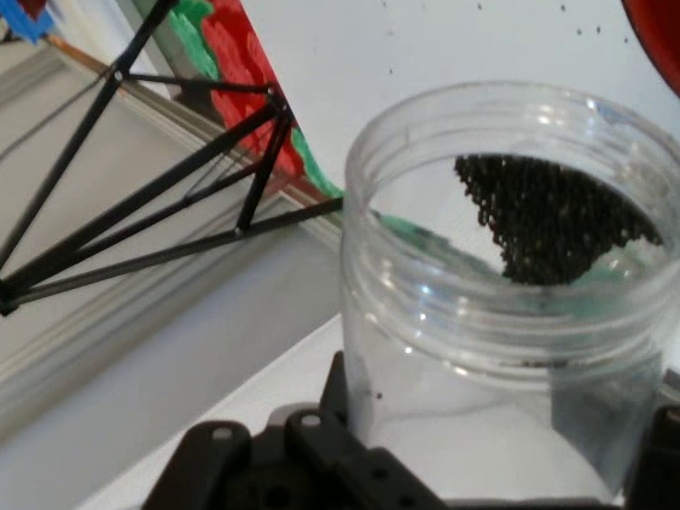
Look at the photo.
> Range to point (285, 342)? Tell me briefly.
From the lens, point (285, 342) is about 39.6 inches away.
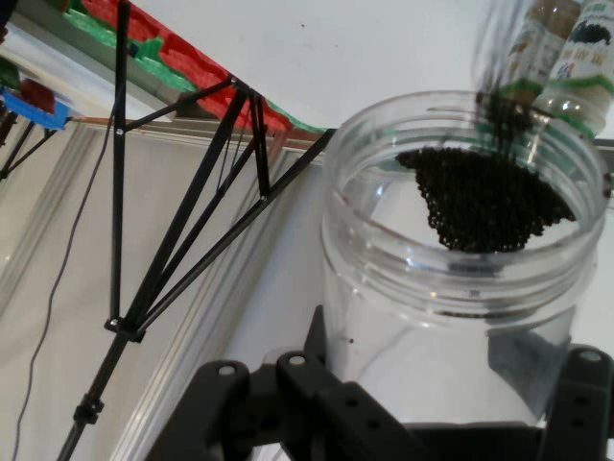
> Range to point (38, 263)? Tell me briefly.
From the lens, point (38, 263) is about 96.6 inches away.
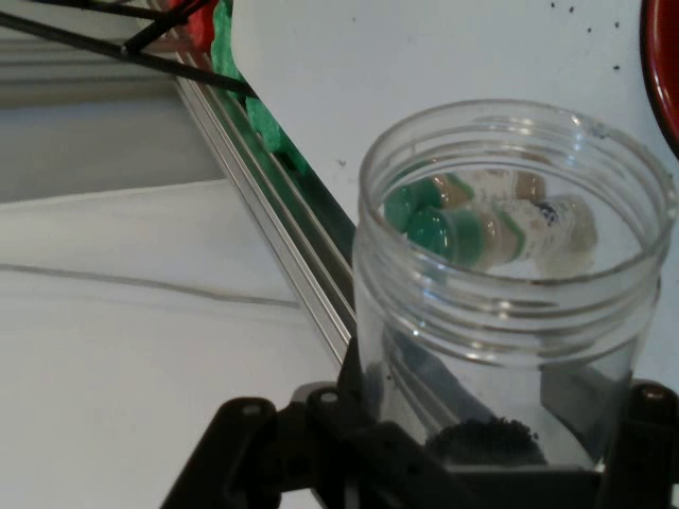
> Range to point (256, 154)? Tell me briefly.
From the lens, point (256, 154) is about 34.7 inches away.
